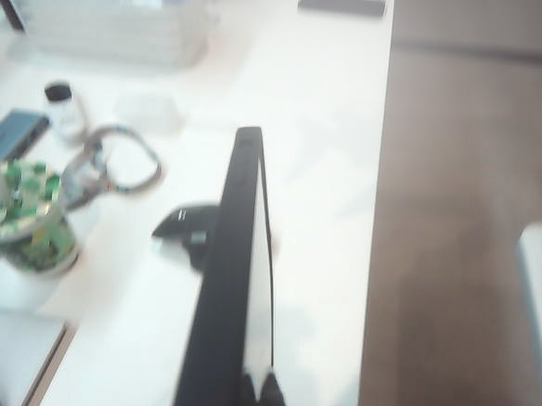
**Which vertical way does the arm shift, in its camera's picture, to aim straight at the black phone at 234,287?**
up

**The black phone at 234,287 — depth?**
0.085 m

